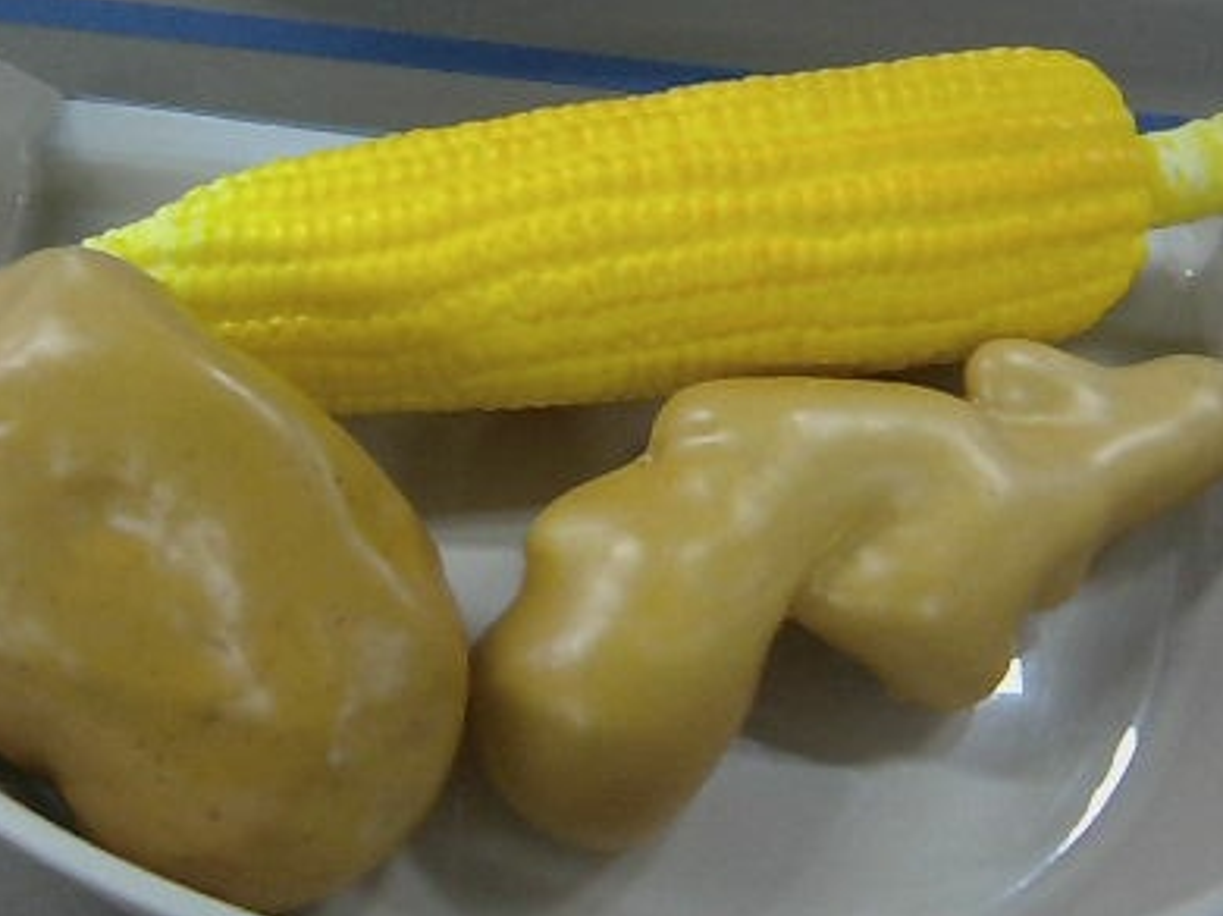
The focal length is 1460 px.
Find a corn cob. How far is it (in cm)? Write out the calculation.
Pixel: (873, 218)
Opposite edges: (677, 88), (710, 375)
Size in the image = √((710 - 677)² + (375 - 88)²) = 289 px
Physical size ≈ 4.5 cm
Distance from the camera = focal length × physical size / size in the image = 1460 × 4.5 / 289 = 22.7 cm
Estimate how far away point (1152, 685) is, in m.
0.228
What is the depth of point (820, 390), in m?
0.218
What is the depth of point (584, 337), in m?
0.219
